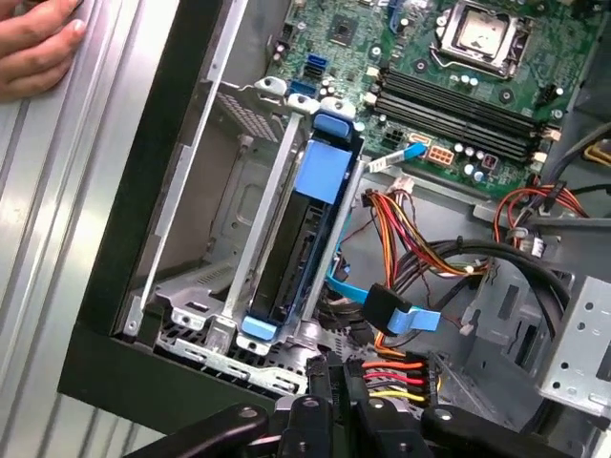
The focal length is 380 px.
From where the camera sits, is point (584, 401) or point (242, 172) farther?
point (242, 172)

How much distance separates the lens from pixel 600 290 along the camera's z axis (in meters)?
0.176

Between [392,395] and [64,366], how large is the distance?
15.7 cm

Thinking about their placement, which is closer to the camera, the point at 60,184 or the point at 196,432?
the point at 196,432

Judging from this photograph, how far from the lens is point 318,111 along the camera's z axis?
0.608ft

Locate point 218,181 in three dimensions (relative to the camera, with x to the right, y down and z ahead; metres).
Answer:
(-0.072, -0.043, 0.313)

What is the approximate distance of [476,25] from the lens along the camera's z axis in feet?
1.022

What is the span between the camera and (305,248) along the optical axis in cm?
19.4

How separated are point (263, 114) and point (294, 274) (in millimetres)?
104

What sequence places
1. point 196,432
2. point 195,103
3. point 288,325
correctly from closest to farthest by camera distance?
point 196,432
point 195,103
point 288,325

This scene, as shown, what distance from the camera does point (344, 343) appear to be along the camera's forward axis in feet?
0.894

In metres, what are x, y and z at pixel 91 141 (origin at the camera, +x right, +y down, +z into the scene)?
(-0.204, -0.088, 0.357)

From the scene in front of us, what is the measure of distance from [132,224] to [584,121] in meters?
0.366

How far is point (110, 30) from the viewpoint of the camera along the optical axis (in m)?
0.351

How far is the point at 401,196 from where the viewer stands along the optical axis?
0.316m

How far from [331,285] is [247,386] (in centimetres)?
8.7

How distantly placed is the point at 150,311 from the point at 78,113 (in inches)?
10.67

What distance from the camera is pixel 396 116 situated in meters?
0.317

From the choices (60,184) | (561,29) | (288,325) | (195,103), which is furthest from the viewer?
(60,184)

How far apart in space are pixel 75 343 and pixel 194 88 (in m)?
0.134

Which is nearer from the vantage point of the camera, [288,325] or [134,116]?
[288,325]

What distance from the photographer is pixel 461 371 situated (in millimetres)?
328

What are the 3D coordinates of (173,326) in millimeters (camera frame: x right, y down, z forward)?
(-68, 48, 195)
